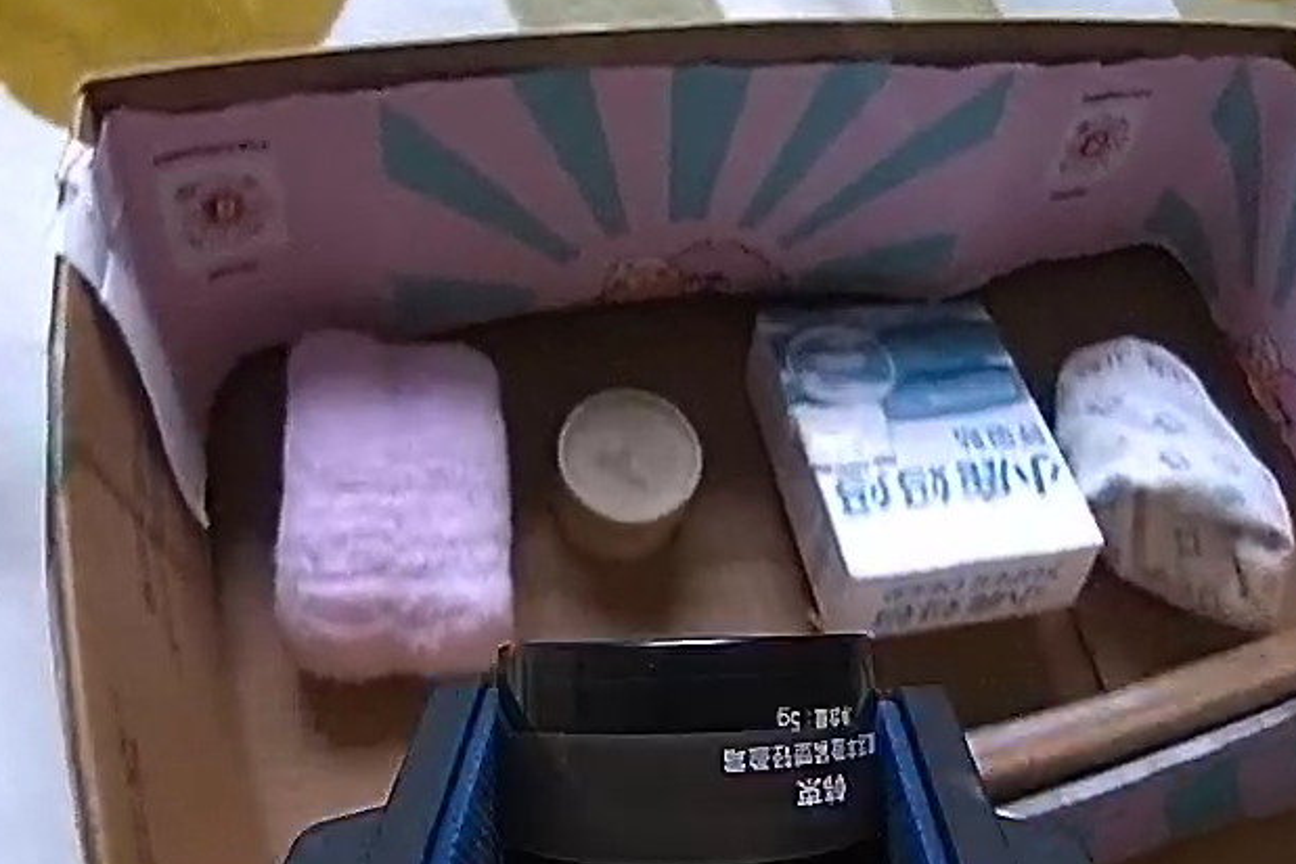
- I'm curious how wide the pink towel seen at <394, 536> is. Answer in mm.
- Around 51 mm across.
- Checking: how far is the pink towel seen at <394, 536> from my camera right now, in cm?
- I'd estimate 27.5 cm.
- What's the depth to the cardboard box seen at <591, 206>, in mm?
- Close to 314 mm.
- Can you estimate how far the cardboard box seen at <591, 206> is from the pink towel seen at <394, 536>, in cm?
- About 9.5 cm.
